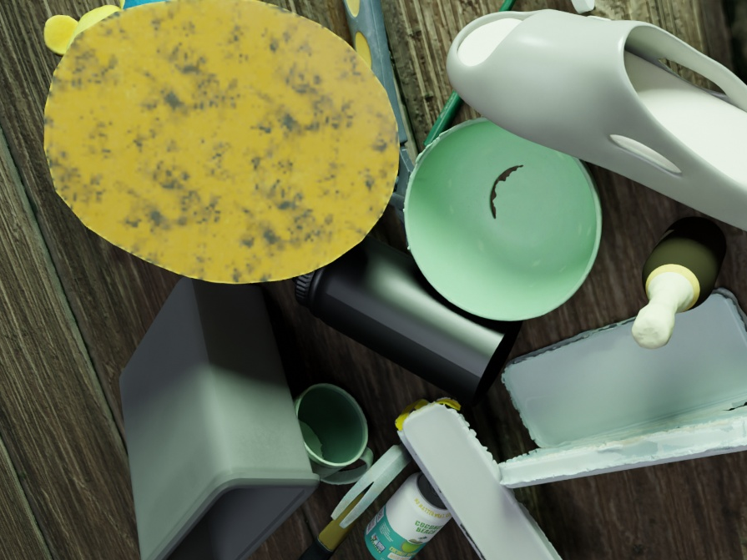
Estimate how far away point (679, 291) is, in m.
0.464
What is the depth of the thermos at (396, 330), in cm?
64.9
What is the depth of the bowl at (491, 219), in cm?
57.9
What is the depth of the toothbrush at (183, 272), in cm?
78.1
